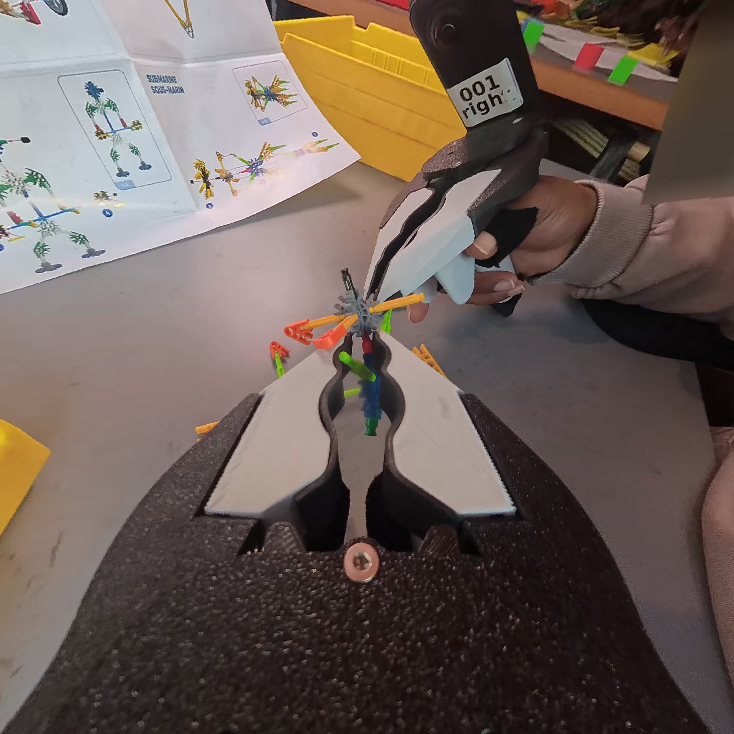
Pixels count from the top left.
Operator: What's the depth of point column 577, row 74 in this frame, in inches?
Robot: 19 inches
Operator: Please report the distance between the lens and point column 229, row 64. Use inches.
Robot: 12 inches
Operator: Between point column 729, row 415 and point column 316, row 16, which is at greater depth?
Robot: point column 316, row 16
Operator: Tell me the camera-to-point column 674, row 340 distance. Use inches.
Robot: 11 inches
